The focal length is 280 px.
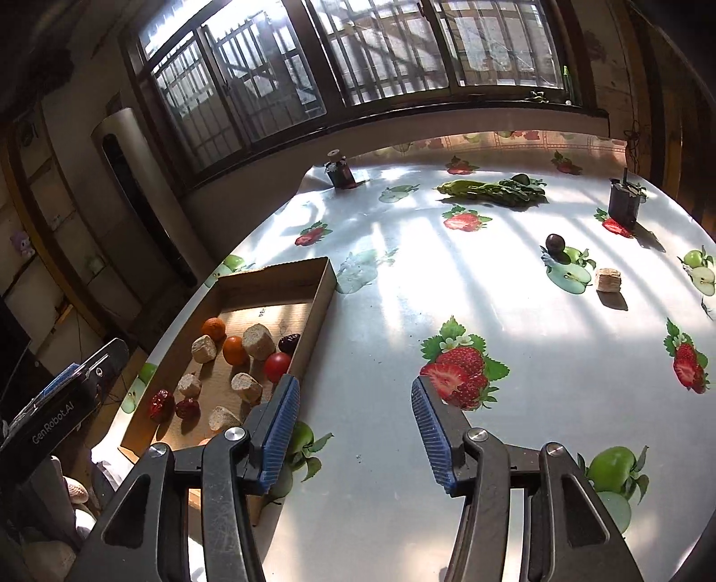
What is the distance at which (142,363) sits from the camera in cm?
130.7

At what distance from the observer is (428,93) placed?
97.0 cm

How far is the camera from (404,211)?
43.8 cm

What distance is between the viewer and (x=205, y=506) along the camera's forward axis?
46mm

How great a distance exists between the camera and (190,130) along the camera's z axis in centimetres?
140.2

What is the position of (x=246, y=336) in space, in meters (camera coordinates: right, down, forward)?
(-0.112, 0.028, 0.272)

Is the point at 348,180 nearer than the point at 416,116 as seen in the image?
Yes

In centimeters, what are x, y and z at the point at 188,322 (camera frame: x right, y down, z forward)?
(-23.2, 1.9, 33.6)

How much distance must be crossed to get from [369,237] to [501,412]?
30.8 cm

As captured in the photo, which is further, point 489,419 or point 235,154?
point 235,154

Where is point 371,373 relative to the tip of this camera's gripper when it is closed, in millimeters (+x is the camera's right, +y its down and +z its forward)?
(14, 19, 106)

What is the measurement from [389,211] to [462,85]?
3.451ft

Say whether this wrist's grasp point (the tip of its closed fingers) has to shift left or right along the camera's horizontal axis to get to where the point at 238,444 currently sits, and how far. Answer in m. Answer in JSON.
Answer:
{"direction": "left", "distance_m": 0.036}

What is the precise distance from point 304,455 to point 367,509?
0.07 meters

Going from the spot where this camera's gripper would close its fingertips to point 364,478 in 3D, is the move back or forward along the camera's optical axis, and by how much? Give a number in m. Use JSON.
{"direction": "forward", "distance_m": 0.040}

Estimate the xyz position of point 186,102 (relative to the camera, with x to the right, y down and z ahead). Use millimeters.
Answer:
(-1133, -1401, 1203)

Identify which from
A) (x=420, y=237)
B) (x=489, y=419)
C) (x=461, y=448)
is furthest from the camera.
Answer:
(x=420, y=237)

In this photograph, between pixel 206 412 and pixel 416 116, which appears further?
pixel 416 116

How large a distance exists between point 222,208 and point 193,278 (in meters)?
0.53

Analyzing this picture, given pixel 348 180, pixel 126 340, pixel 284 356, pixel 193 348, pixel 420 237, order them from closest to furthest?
pixel 284 356, pixel 193 348, pixel 420 237, pixel 348 180, pixel 126 340

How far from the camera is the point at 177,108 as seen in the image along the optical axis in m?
1.24

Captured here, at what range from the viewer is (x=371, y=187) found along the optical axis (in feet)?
1.89

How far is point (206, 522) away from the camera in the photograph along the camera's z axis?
0.04m

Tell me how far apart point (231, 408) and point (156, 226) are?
1781 millimetres

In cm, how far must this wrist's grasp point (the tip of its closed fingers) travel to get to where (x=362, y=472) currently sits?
9.2

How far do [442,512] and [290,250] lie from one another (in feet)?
1.43

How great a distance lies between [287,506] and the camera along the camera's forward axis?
16.5 centimetres
